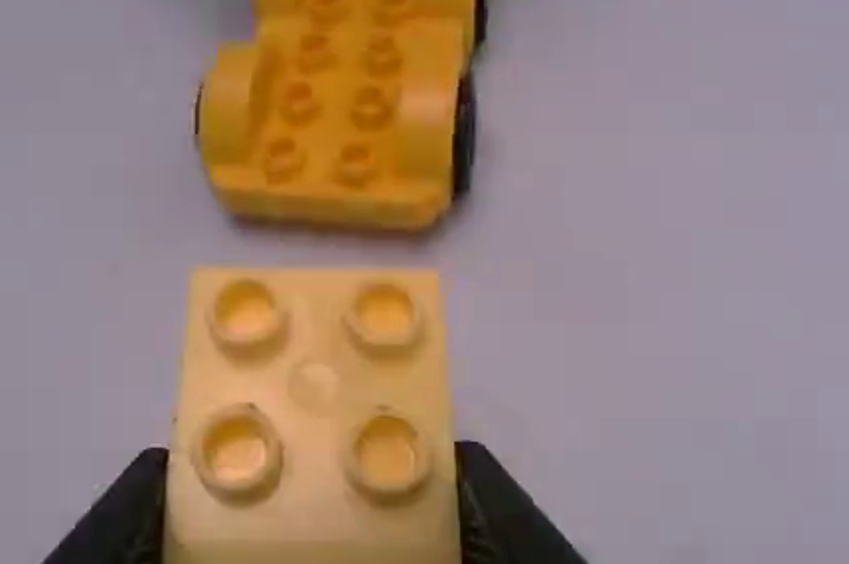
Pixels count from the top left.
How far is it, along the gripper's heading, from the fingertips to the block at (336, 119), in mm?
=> 96 mm
